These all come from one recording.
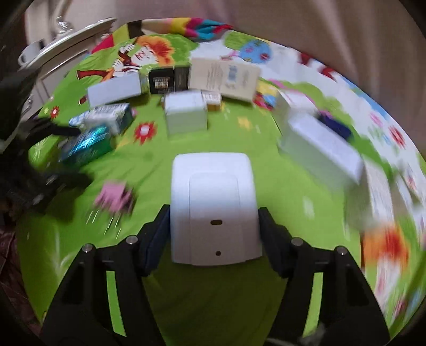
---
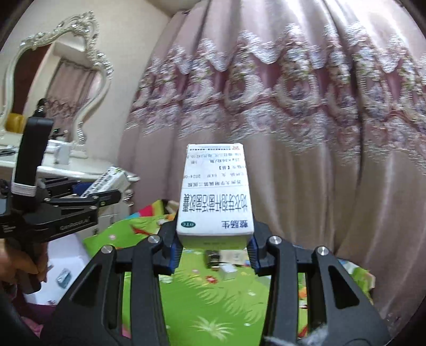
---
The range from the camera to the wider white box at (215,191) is 9.5 cm.
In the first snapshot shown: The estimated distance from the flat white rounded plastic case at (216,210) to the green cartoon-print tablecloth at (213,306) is 7.8 cm.
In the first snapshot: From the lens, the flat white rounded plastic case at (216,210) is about 10.2 cm away.
